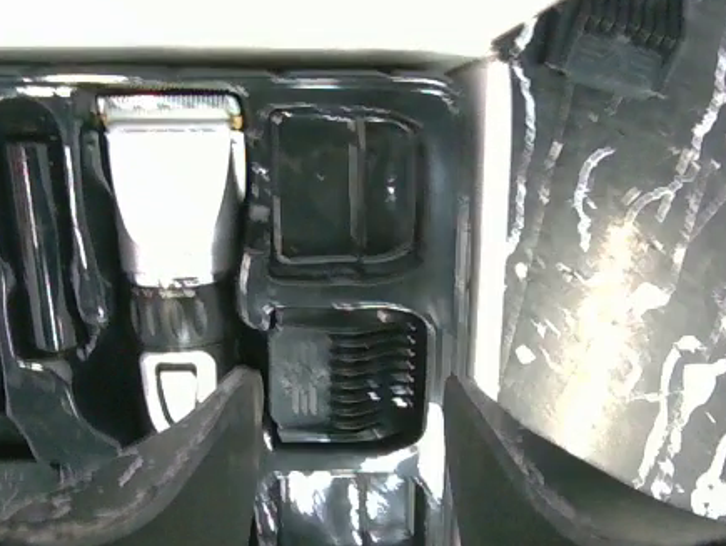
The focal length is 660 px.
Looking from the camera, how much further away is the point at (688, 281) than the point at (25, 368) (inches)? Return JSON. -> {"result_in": 2.5}
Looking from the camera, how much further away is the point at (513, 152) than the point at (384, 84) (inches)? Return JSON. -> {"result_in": 2.4}
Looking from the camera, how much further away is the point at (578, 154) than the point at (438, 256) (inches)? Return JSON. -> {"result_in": 2.0}
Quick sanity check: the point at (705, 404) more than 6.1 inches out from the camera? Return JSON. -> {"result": true}
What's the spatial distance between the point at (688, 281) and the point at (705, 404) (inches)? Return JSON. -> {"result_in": 2.3}
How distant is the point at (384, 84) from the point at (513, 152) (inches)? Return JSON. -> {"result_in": 3.2}
